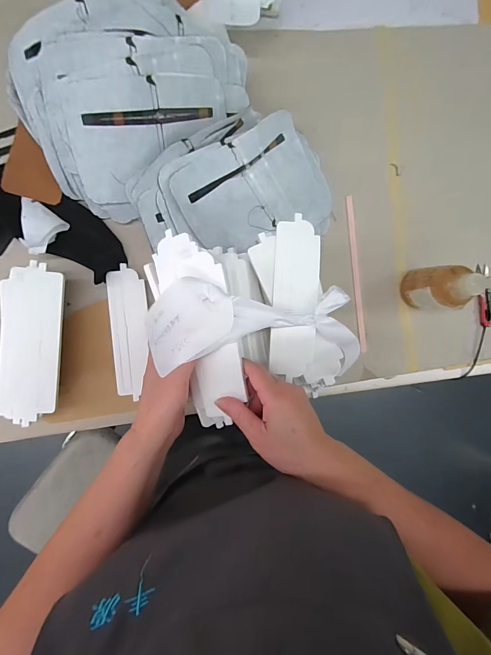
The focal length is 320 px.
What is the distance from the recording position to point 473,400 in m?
1.544

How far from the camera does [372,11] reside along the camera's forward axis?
499 millimetres

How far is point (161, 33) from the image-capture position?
0.362m

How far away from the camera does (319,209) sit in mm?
486

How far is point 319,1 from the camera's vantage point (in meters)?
0.487

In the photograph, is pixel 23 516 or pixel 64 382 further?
pixel 23 516

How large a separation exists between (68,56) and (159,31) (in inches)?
4.07

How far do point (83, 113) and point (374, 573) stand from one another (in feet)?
1.651

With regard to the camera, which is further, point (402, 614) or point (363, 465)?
point (363, 465)

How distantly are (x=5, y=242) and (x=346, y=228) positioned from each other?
1.636ft

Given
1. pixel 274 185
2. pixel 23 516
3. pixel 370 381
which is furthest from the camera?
pixel 23 516

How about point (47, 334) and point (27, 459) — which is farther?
point (27, 459)

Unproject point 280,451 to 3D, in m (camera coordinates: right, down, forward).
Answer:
(0.033, 0.118, 0.307)

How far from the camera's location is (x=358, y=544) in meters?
0.214

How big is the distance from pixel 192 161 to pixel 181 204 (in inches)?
2.23

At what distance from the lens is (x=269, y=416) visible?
0.313m

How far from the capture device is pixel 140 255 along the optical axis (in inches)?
18.46

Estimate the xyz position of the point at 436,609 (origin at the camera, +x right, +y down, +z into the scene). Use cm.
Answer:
(11.7, 17.2, 19.8)

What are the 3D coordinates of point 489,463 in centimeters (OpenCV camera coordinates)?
(115.9, 64.6, 153.7)

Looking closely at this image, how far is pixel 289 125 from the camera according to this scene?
1.449ft

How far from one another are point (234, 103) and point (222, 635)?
52.2 cm

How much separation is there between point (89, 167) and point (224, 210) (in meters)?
0.174

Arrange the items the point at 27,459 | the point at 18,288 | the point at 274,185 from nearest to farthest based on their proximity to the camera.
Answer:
the point at 18,288, the point at 274,185, the point at 27,459
